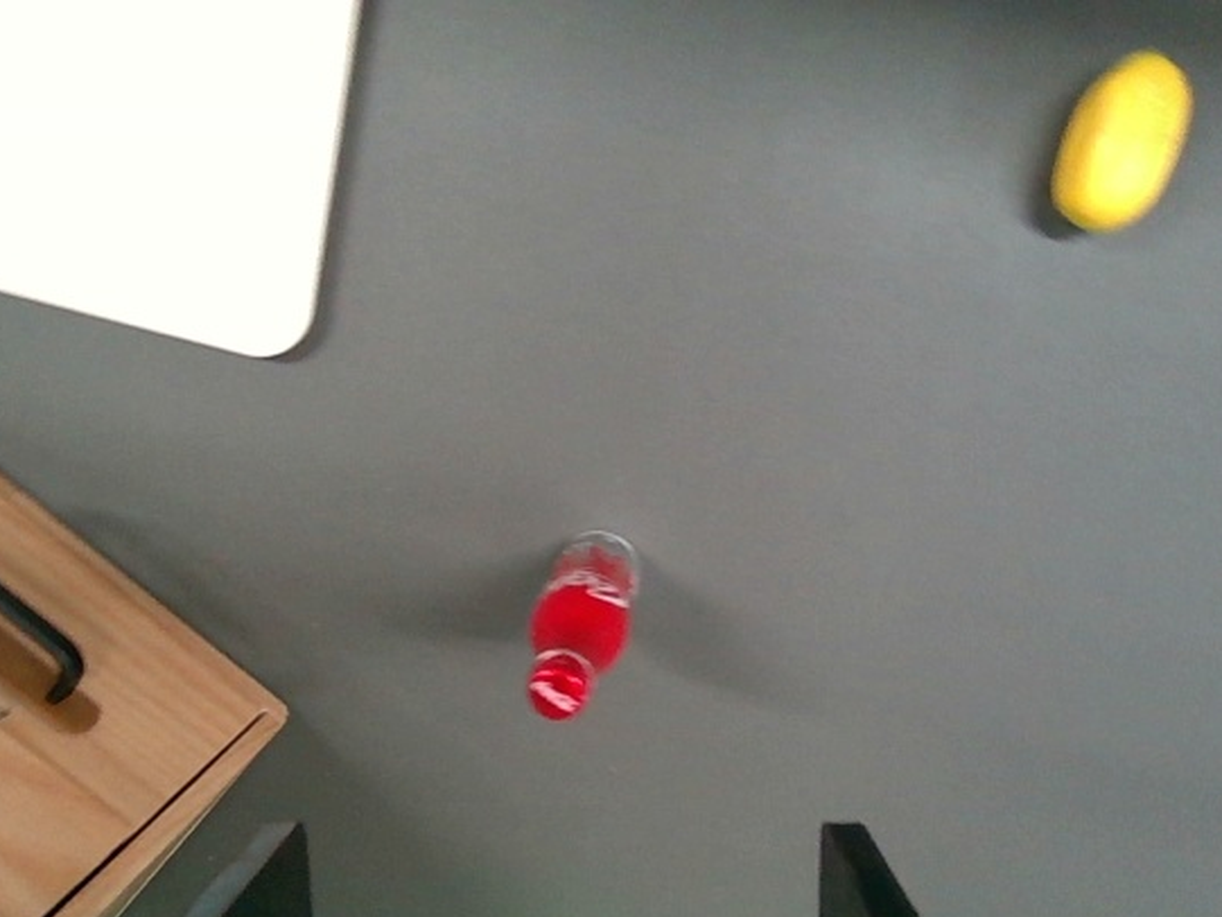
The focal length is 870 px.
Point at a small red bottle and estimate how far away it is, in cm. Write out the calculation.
Location: (581, 615)
Edges: (534, 611), (624, 641)
Apparent size = √((624 − 534)² + (641 − 611)²) = 95 px
True size ≈ 5.1 cm
Depth = focal length × true size ÷ apparent size = 870 × 5.1 ÷ 95 = 46.7 cm
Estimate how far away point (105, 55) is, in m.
0.509
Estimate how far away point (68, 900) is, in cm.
41.0
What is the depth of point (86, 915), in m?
0.407
